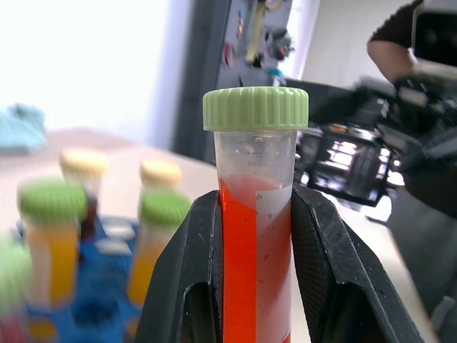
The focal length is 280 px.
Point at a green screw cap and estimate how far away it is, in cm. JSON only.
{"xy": [246, 108], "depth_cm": 7.7}
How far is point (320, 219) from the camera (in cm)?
7.1
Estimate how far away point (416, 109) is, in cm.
20.4
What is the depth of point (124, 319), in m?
0.170
